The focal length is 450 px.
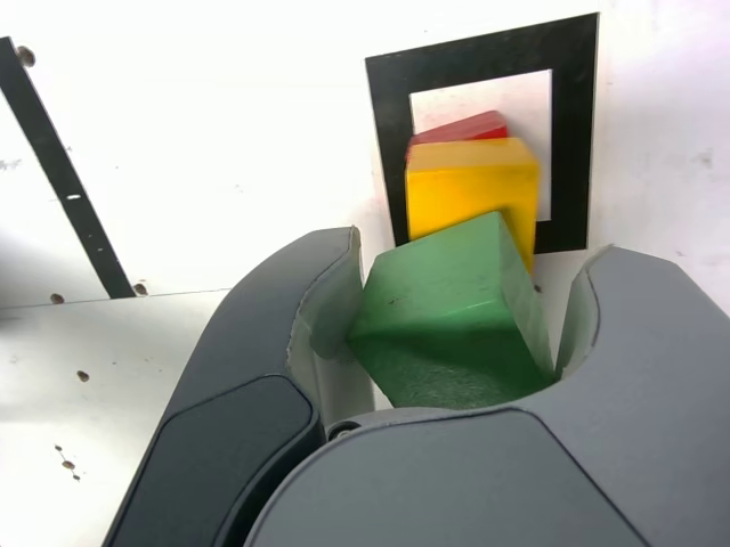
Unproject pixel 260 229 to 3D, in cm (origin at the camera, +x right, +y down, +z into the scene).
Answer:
(-5.6, -2.5, 24.7)

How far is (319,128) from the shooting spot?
8.52 inches

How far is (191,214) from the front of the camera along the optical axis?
24.9cm

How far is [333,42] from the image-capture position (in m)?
0.198

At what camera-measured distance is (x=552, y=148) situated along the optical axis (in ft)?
0.674

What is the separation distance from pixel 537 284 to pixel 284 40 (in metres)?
0.175

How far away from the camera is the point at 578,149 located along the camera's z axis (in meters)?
0.204

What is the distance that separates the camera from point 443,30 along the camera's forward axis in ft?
0.621

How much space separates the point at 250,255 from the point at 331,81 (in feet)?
0.349

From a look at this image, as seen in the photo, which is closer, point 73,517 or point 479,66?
point 479,66

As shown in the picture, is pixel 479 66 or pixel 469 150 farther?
pixel 479 66

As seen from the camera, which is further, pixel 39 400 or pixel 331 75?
pixel 39 400

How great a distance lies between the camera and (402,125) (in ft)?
0.691

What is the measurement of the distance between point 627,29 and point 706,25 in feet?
0.094

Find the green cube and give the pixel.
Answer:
(452, 313)

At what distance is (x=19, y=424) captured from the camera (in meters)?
0.366

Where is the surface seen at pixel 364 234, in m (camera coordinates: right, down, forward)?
(0.002, -0.021, 0.239)

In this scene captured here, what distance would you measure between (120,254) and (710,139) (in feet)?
1.027
